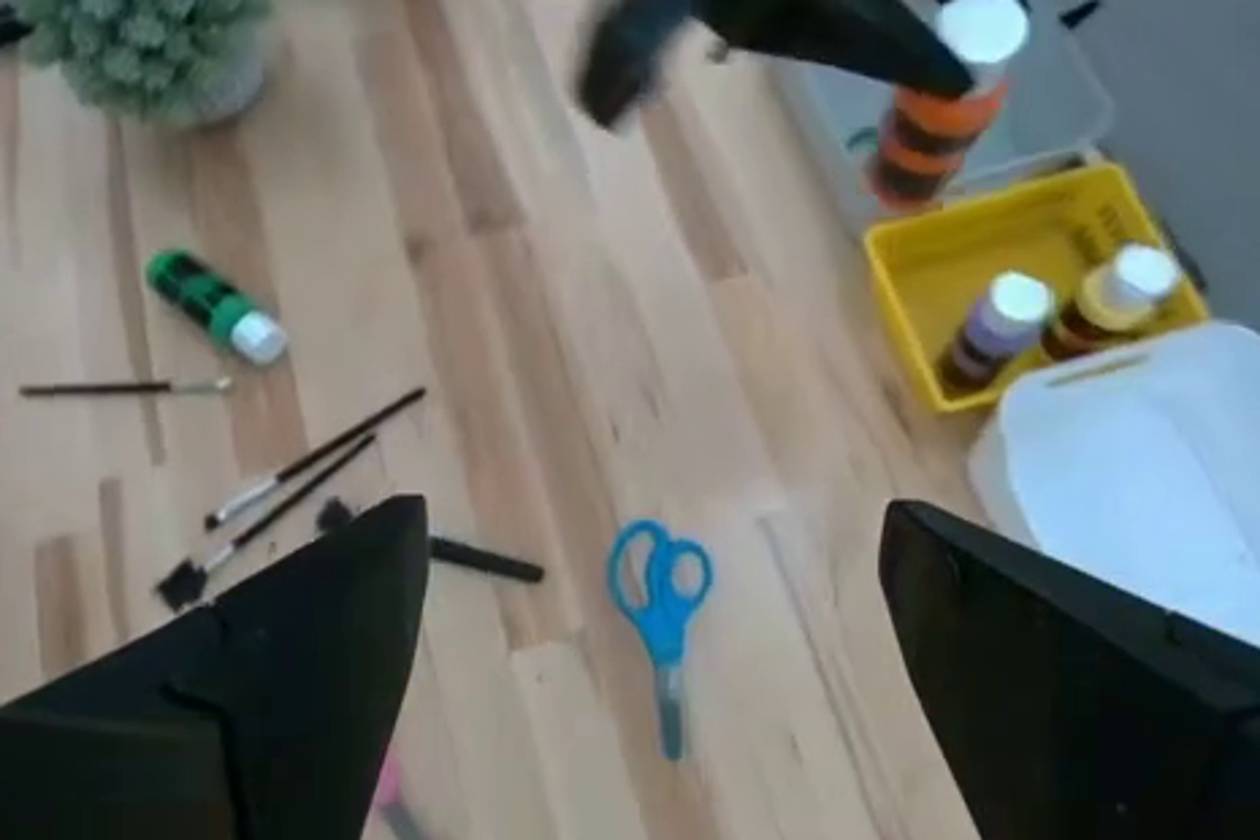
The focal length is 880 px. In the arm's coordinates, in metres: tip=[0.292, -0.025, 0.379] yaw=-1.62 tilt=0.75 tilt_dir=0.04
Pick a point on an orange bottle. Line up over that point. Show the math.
Orange bottle: pixel (933, 126)
Going straight down, the gripper lands at: (655, 695)
Gap right in the image ≈ 0.097 m
Gap up in the image ≈ 0.167 m
Image right, in the arm's axes = (cos(yaw), sin(yaw)) = (cos(-1.62), sin(-1.62)) = (-0.049, -0.999)
Image up, in the arm's axes = (-sin(yaw), cos(yaw)) = (0.999, -0.049)
Move = gap right × image right + gap up × image up = 0.097 × (-0.049, -0.999) + 0.167 × (0.999, -0.049) = (0.162, -0.105) m
New position = tip + move = (0.292, -0.025) + (0.162, -0.105) = (0.454, -0.130) m
Distance to move = √(0.162² + (-0.105)²) = 0.193 m
Lined up to begin with (within 0.02 m)? 0.193 ≥ 0.02, so no
